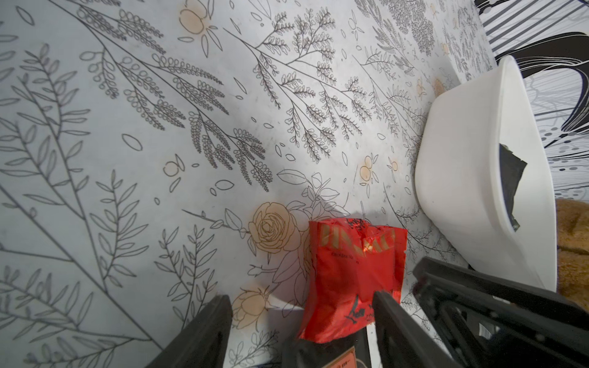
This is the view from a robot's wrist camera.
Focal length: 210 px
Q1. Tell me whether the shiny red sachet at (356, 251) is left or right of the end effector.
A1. I'd say right.

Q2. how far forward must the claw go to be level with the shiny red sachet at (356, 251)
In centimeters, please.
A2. Approximately 2.4 centimeters.

